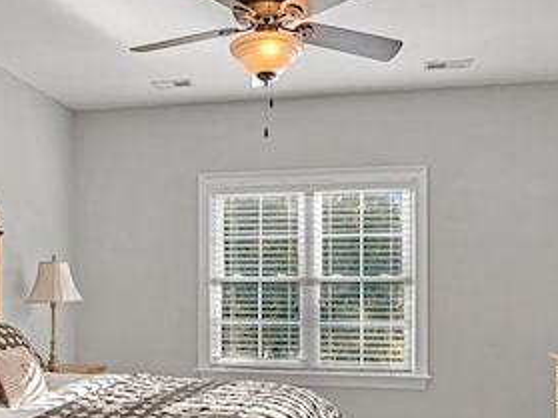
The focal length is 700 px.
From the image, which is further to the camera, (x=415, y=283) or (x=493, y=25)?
(x=415, y=283)

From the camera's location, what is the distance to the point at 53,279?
15.5 ft

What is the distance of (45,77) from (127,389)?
2.55 m

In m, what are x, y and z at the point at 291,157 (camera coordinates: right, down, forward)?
(0.08, -0.39, 5.55)

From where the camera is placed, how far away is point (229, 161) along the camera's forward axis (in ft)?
18.5

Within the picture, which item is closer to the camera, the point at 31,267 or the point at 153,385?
the point at 153,385

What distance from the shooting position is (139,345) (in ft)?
18.5

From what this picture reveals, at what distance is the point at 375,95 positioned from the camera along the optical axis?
549 centimetres

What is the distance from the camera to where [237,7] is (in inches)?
110

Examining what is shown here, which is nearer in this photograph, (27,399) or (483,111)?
(27,399)

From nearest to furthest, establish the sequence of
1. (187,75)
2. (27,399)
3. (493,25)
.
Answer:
(27,399) < (493,25) < (187,75)

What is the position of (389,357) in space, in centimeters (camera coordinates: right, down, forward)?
(83, 113, 532)

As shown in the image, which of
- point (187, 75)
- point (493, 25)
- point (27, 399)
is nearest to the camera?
point (27, 399)

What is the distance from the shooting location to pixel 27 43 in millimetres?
4280

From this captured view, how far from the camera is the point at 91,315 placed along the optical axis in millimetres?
5736

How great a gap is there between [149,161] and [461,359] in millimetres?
2903

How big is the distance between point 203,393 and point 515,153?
10.2 ft

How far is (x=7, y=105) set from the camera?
15.7ft

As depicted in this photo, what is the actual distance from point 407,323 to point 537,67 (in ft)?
6.56

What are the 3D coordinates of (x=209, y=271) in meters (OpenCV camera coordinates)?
(-0.57, 0.51, 5.62)

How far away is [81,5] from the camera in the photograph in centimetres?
374

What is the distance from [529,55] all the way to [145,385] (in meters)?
3.17

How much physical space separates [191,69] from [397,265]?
2094 mm
